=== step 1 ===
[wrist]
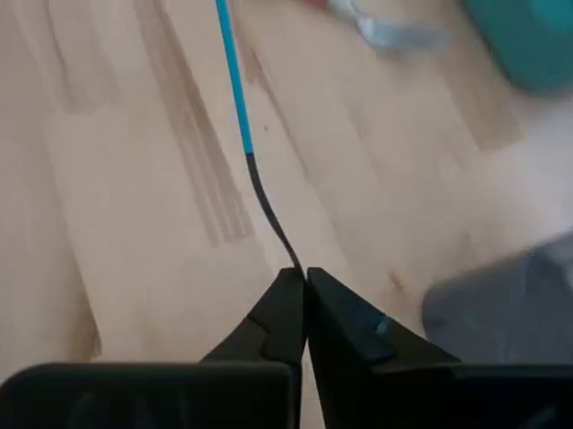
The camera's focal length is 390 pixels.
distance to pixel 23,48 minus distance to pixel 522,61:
-9.4 cm
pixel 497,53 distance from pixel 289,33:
17.5 cm
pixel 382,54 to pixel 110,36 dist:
19.1 cm
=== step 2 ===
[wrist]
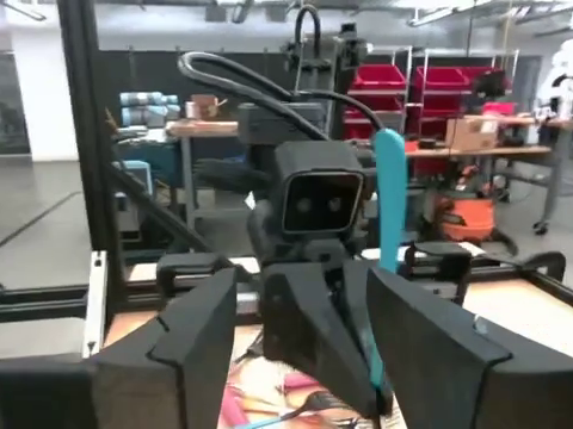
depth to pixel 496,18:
481.6 cm
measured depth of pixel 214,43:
470.9 cm
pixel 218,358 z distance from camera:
8.2 cm
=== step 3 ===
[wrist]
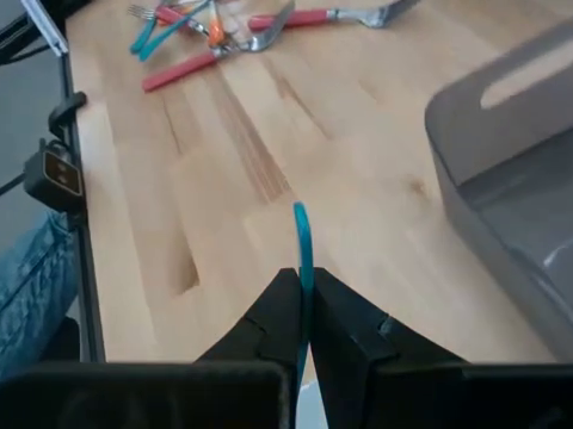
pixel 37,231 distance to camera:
63.7 cm
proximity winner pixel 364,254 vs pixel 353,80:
Pixel 364,254
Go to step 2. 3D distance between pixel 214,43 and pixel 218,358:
517.5 cm
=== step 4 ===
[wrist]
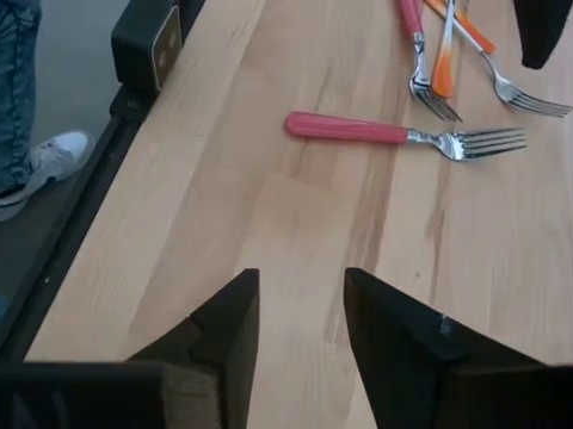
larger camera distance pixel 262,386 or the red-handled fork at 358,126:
The red-handled fork at 358,126
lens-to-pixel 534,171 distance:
34.5 cm
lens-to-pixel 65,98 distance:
107.5 cm
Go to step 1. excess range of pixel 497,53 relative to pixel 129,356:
14.3 cm
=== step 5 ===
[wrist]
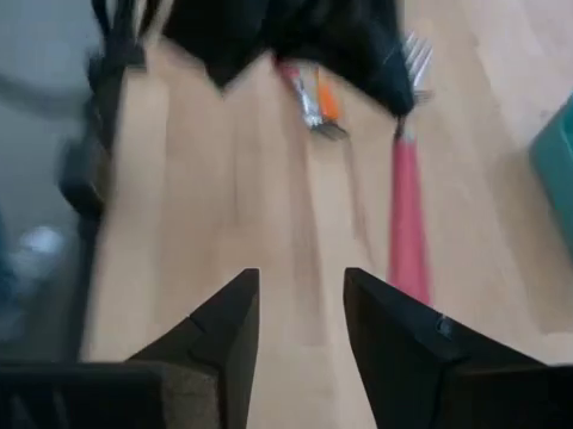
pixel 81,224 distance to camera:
31.9 cm
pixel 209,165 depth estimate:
36.5 cm
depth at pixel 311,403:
29.0 cm
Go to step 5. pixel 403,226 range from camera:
37.1 cm
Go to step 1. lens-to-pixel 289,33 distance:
27.3 cm
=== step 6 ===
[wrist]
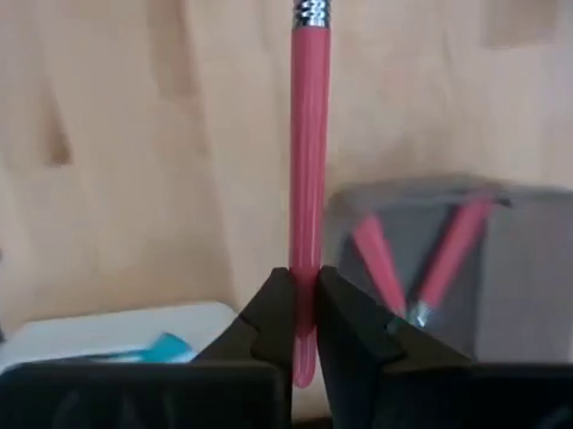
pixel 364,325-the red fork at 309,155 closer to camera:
Pixel 364,325
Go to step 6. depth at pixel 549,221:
29.6 cm
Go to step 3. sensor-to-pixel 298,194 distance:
28.7 cm
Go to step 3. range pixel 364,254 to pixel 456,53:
17.8 cm
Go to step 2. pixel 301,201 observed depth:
21.2 cm
